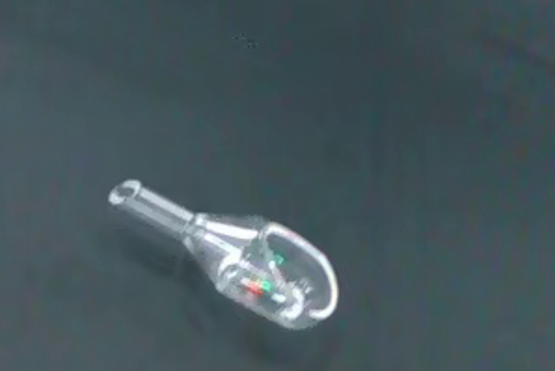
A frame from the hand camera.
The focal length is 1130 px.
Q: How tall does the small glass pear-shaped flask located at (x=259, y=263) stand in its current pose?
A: 2.1 centimetres
